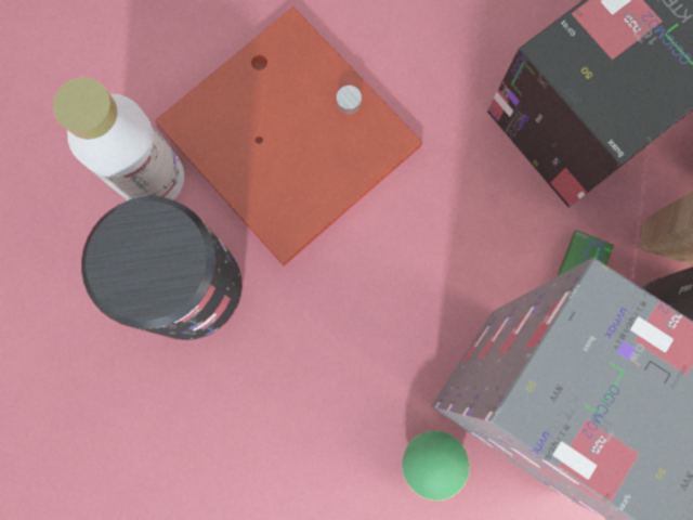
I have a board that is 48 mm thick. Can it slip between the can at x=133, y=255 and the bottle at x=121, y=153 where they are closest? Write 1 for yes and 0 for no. 0
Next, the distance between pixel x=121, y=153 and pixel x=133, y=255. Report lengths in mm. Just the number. 61
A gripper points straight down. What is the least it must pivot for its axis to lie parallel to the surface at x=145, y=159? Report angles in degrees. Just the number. 0
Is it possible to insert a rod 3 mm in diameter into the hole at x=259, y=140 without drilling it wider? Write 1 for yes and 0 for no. 1
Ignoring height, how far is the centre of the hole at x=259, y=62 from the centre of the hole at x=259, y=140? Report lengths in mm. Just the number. 58
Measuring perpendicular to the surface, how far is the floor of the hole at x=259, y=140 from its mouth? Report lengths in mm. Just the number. 5
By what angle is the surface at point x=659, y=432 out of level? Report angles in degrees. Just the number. 0
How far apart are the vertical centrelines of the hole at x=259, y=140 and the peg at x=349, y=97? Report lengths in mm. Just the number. 69
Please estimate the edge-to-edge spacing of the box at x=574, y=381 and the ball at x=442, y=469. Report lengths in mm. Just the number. 8
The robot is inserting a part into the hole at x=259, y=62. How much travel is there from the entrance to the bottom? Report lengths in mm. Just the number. 8
